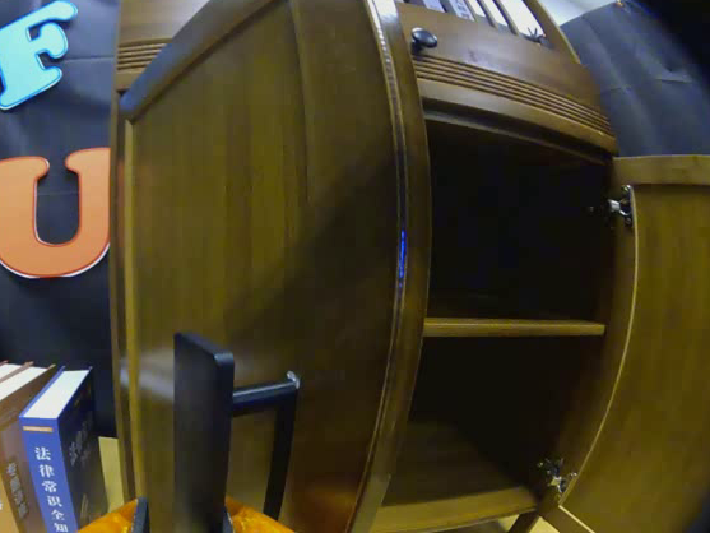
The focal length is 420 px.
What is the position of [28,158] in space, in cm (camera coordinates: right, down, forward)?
(-58.4, -26.9, 57.2)

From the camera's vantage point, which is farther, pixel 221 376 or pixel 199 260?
pixel 199 260

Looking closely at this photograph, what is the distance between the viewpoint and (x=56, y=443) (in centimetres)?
24.8

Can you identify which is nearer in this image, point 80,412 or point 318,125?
point 318,125

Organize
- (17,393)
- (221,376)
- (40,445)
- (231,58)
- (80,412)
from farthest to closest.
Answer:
(80,412) → (17,393) → (40,445) → (231,58) → (221,376)

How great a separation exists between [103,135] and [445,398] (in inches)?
32.99

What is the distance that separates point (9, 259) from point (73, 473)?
1.784 feet

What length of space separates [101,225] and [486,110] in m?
0.64

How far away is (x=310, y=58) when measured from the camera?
0.451 feet

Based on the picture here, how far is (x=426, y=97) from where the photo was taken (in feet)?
1.11

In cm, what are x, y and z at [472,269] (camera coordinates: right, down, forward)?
(19.9, 0.0, 66.8)

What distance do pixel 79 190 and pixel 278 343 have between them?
683 mm

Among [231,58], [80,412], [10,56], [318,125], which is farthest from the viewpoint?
[10,56]

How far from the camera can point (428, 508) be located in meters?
0.43

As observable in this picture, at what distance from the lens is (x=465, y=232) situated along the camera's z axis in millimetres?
663

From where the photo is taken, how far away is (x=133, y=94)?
0.826 feet

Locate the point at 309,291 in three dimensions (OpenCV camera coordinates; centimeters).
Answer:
(-1.6, 1.0, 14.4)

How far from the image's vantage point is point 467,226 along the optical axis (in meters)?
0.66

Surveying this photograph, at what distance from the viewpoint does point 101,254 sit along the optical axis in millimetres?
625

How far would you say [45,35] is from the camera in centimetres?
57.8

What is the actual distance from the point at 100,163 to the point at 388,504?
0.77 m

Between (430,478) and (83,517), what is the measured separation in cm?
45.8

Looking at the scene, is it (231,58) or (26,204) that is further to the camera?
(26,204)
